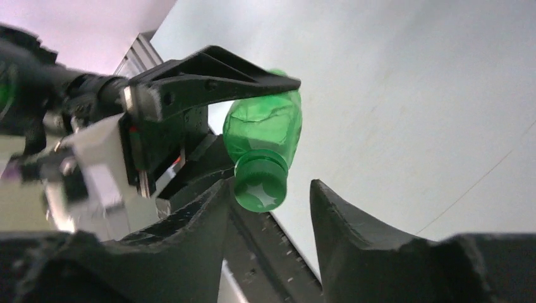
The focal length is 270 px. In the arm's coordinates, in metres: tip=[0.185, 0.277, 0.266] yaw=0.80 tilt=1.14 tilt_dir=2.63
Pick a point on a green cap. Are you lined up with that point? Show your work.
Green cap: pixel (259, 173)
Going straight down, the gripper lands at: (268, 184)
Gap right in the picture ≈ 0.000 m
Gap up in the picture ≈ 0.006 m
Picture right, in the arm's axes = (cos(yaw), sin(yaw)) = (cos(0.80), sin(0.80)) = (0.697, 0.717)
Picture up, in the arm's axes = (-sin(yaw), cos(yaw)) = (-0.717, 0.697)
Move = gap right × picture right + gap up × picture up = 0.000 × (0.697, 0.717) + 0.006 × (-0.717, 0.697) = (-0.004, 0.004) m
Target = tip + move = (0.185, 0.277) + (-0.004, 0.004) = (0.181, 0.281) m
Length of the move = √((-0.004)² + 0.004²) = 0.006 m
Lined up (within 0.02 m)? 0.006 < 0.02, so yes
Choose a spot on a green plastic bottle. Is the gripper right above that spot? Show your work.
Green plastic bottle: pixel (263, 119)
Going straight down, the gripper lands at: (268, 184)
Gap right in the picture ≈ -0.017 m
Gap up in the picture ≈ 0.046 m
Picture right, in the arm's axes = (cos(yaw), sin(yaw)) = (cos(0.80), sin(0.80)) = (0.697, 0.717)
Picture up, in the arm's axes = (-sin(yaw), cos(yaw)) = (-0.717, 0.697)
Move = gap right × picture right + gap up × picture up = -0.017 × (0.697, 0.717) + 0.046 × (-0.717, 0.697) = (-0.045, 0.020) m
Target = tip + move = (0.185, 0.277) + (-0.045, 0.020) = (0.140, 0.297) m
Length of the move = √((-0.045)² + 0.020²) = 0.049 m
Lined up (within 0.02 m)? 0.049 ≥ 0.02, so no
